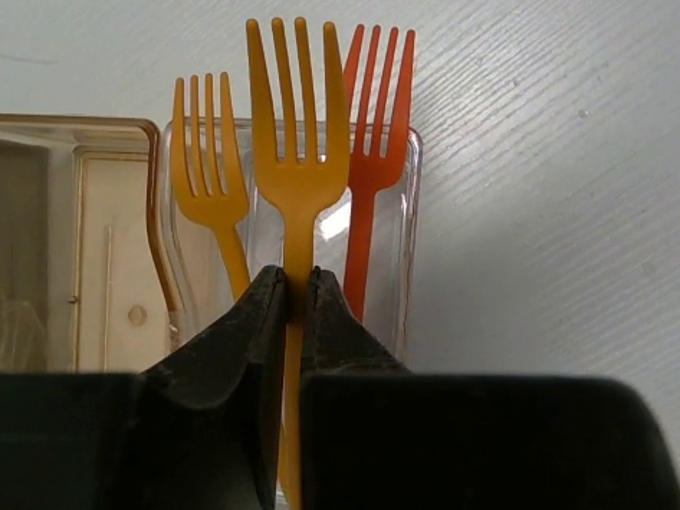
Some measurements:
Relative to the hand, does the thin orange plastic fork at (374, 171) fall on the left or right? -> right
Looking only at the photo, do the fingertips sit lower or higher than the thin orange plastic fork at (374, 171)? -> lower
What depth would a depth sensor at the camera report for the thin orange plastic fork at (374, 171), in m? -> 0.171
